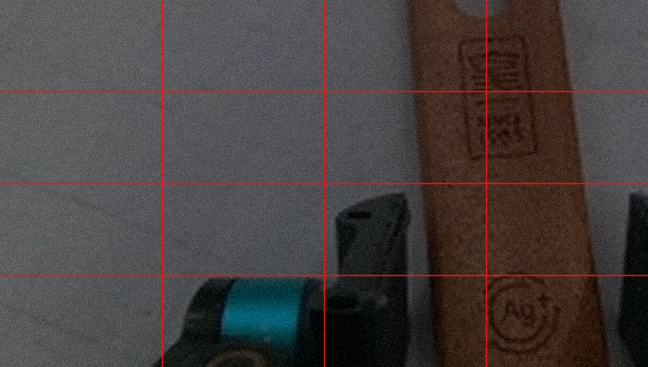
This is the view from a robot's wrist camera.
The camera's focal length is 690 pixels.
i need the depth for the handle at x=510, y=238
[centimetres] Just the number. 10.0
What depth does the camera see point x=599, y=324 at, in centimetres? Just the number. 9.5
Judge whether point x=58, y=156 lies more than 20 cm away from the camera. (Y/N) N
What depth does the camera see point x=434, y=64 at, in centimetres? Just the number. 11.0
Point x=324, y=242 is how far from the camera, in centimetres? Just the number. 11.4
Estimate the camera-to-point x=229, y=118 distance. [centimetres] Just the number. 12.3
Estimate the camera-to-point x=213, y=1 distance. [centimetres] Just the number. 12.9
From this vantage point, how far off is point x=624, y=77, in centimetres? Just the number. 11.2
